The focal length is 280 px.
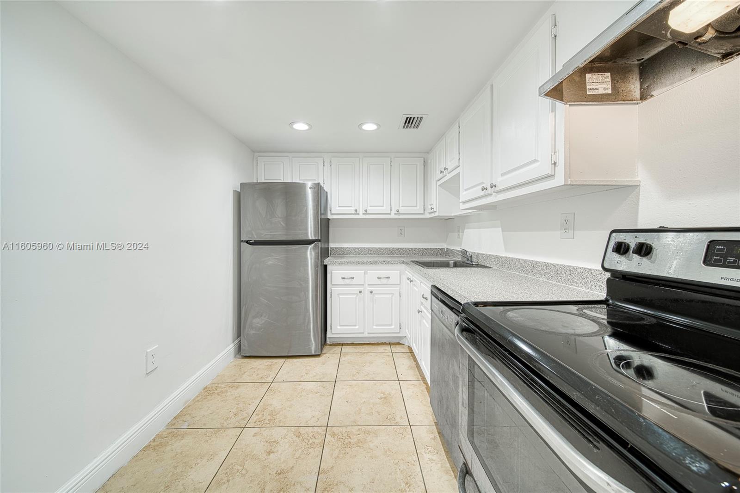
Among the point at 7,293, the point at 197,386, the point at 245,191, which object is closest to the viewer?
the point at 7,293

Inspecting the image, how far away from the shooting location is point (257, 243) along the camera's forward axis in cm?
266

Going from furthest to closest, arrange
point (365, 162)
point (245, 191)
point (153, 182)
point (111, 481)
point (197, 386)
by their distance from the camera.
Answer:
point (365, 162) > point (245, 191) > point (197, 386) > point (153, 182) > point (111, 481)

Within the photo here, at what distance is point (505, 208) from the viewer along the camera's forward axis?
204 centimetres

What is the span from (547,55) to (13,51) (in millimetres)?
2086

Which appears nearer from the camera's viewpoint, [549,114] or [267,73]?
[549,114]

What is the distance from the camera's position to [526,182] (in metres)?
1.28

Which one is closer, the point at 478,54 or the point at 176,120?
the point at 478,54

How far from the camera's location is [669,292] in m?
0.80

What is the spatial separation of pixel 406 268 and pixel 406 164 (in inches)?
50.6

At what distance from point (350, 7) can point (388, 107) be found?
36.7 inches

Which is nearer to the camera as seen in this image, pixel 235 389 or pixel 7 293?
pixel 7 293

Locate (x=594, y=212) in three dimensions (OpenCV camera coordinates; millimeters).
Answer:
(1030, -158, 1272)

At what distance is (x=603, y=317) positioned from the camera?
2.92 ft

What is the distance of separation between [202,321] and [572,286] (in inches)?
98.1

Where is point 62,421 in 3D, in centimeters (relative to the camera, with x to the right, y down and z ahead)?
(-131, 75, 118)

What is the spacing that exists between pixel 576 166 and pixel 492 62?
0.88 meters

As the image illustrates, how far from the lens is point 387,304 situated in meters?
2.93

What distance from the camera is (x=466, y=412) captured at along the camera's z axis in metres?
1.10

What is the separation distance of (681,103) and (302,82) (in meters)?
1.79

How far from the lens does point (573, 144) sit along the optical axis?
1058 mm

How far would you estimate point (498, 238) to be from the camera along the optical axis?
2172 mm

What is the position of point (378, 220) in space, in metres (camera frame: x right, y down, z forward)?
(0.10, -0.32, 3.50)
